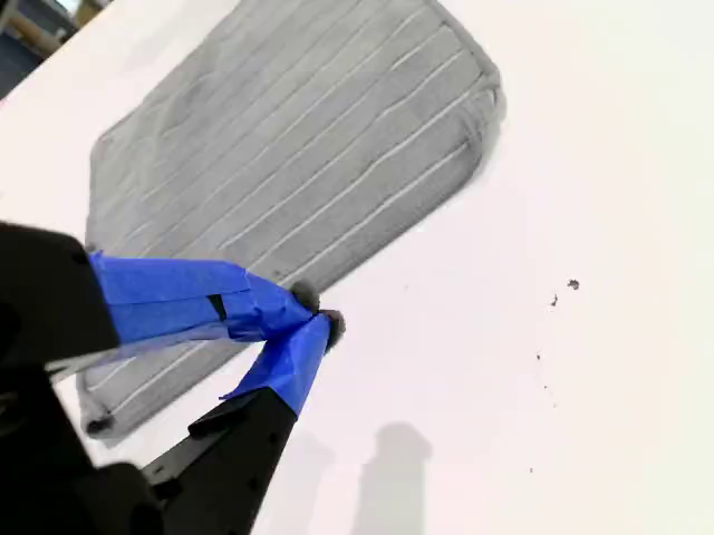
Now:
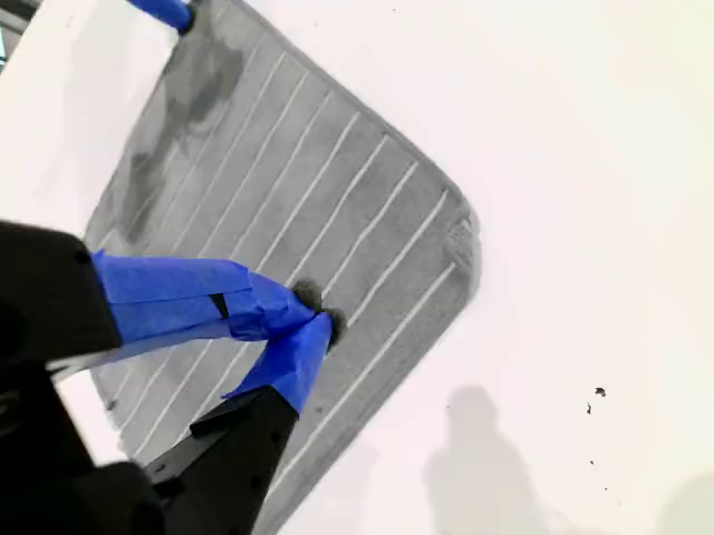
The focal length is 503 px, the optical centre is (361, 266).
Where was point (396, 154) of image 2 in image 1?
[447, 43]
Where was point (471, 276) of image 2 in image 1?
[477, 159]
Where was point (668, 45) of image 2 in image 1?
out of view
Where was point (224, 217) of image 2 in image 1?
[261, 87]
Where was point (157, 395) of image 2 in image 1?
[134, 236]
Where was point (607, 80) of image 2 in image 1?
out of view
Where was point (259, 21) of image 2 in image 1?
out of view
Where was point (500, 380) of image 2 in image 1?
[470, 261]
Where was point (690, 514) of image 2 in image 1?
[635, 427]
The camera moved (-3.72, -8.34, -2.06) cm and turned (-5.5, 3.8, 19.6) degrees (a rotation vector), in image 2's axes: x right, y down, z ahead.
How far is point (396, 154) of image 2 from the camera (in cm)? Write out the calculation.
Same point in image 1: (447, 43)
Lens distortion: small
Without the rotation = (447, 43) rotated by (5.5, -3.8, -19.6) degrees = (325, -27)
Shift in y = -27 - 154 = -181 px
Pixels from centre = -27 - 266 = -293 px
Depth = (focal length · move down - pixels from centre · move ahead) / shift = (503 · (-8.34) - (-293) · (-2.06)) / (-181) = (-4195.02 - 603.58) / (-181) = -4798.6 / (-181) = 26.5 cm
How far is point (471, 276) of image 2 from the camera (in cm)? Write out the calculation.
Same point in image 1: (477, 159)
Lens distortion: small
Without the rotation = (477, 159) rotated by (5.5, -3.8, -19.6) degrees = (394, 82)
Shift in y = 82 - 276 = -194 px
Pixels from centre = 82 - 266 = -184 px
Depth = (focal length · move down - pixels from centre · move ahead) / shift = (503 · (-8.34) - (-184) · (-2.06)) / (-194) = (-4195.02 - 379.04) / (-194) = -4574.06 / (-194) = 23.6 cm
